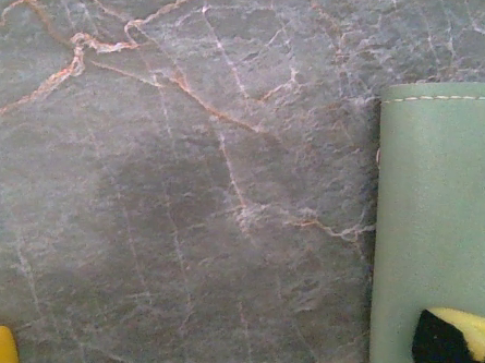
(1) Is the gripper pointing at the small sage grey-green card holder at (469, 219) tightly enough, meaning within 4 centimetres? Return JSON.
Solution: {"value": false}
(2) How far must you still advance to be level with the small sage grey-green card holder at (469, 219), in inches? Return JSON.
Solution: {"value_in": 0.3}
